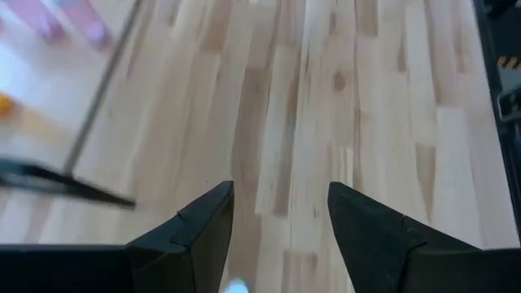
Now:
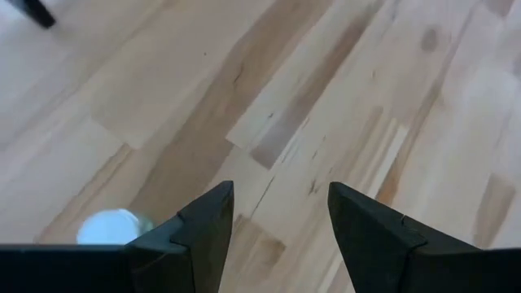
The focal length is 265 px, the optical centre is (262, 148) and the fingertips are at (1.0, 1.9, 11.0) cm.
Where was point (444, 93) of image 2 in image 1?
[363, 109]
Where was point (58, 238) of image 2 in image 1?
out of view
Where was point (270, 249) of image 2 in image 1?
[309, 264]
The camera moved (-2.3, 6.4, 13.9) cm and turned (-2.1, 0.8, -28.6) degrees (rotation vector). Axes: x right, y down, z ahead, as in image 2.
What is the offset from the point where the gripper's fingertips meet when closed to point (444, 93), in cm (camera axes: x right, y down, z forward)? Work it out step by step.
In image 1: (363, 109)
Lens distortion: small
With the camera's turn undone = (363, 109) rotated by (2.1, -0.8, 28.6) degrees = (368, 152)
Shift in x = 368 − 444 = -76 px
Pixels from centre = 368 − 262 = 106 px
Depth = (focal length × move right − pixels from centre × move ahead) ÷ shift = (265 × (-2.3) − 106 × 13.9) ÷ (-76) = (-609.5 − 1473.4) ÷ (-76) = -2082.9 ÷ (-76) = 27.4 cm
Right of the camera ≈ 19.2 cm
Down from the camera ≈ -5.8 cm
Offset = (right, down, depth) − fingertips = (19.2, -5.8, 27.4) − (1.0, 1.9, 11.0) = (18.2, -7.7, 16.4) cm
Would closing now pinch that exact spot? no
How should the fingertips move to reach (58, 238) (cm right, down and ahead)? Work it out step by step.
In image 1: out of view, so can't triangulate
Depth by eye ≈ 16.8 cm
Right of the camera ≈ -13.1 cm
Down from the camera ≈ 5.8 cm
Offset = (right, down, depth) − fingertips = (-13.1, 5.8, 16.8) − (1.0, 1.9, 11.0) = (-14.1, 3.9, 5.8) cm
Would closing now pinch that exact spot? no
